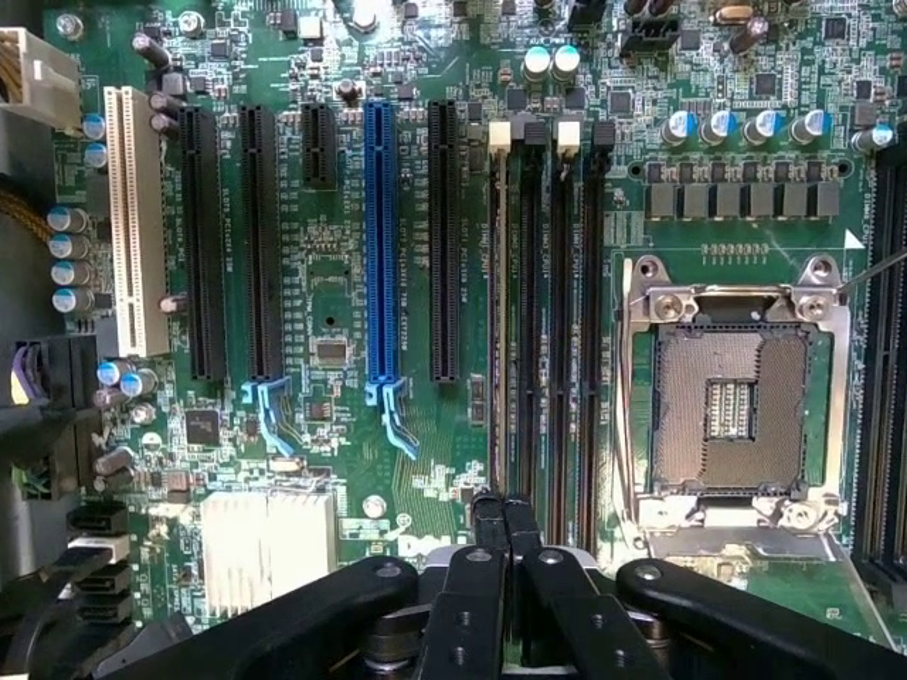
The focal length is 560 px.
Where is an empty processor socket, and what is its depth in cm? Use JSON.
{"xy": [739, 404], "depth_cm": 18.6}
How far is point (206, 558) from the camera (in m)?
0.188
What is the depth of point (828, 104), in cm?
17.7
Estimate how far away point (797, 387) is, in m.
0.184
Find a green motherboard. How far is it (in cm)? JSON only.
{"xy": [342, 214], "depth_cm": 18.8}
